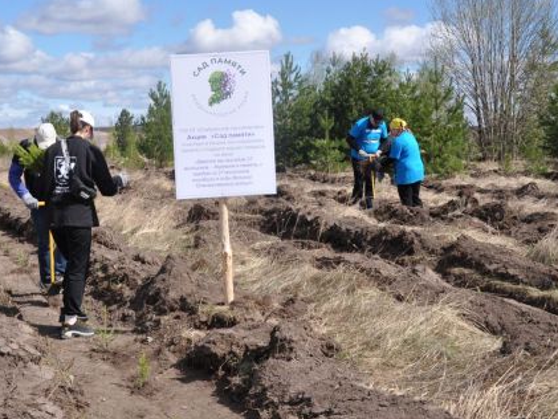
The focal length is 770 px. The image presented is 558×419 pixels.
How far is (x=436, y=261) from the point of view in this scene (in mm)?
9698

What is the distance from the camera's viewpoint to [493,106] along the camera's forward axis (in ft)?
112

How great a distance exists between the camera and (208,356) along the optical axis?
5.88 metres

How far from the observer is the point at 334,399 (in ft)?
15.5

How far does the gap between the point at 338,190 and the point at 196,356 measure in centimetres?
1237

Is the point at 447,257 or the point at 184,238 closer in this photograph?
the point at 447,257

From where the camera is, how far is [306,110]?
23525 millimetres

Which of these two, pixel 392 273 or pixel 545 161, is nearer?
pixel 392 273

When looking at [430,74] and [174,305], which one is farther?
[430,74]

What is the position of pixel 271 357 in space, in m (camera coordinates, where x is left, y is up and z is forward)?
(0.06, -1.05, 5.49)

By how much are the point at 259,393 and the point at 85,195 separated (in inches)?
102

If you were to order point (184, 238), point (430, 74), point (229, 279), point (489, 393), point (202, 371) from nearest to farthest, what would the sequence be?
1. point (489, 393)
2. point (202, 371)
3. point (229, 279)
4. point (184, 238)
5. point (430, 74)

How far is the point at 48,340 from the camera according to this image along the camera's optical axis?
6.67 meters

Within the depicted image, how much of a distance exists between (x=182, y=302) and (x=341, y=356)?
1884mm

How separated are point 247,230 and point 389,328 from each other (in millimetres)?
6260

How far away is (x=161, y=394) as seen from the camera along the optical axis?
5519 millimetres

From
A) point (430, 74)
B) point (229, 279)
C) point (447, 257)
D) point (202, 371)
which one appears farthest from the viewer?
point (430, 74)

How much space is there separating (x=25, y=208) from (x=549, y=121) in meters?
16.8

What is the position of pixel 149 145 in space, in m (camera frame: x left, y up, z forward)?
(5.20, 2.57, 30.43)

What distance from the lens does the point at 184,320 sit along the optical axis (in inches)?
271

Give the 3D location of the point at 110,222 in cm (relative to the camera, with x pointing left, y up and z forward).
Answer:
(314, -23, 1423)

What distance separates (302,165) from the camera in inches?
994

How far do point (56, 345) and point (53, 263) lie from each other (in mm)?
2429
